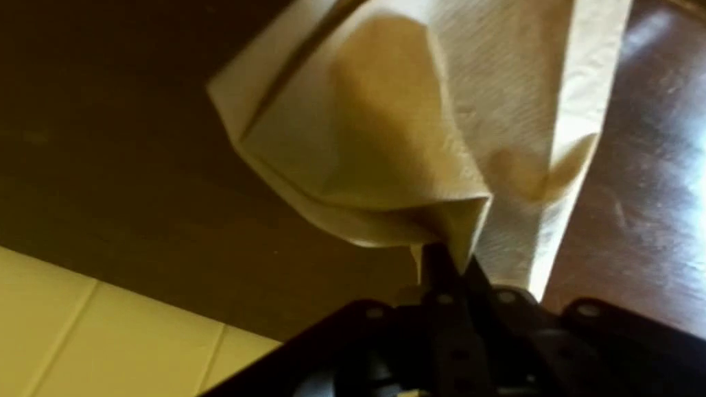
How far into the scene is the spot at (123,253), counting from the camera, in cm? ~27 centimetres
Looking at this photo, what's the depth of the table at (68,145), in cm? ~20 centimetres
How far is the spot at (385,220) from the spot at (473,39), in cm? ~6 centimetres
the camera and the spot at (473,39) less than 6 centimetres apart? no
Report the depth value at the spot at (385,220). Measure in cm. ~16 centimetres
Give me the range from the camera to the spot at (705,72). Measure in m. ~0.13 metres
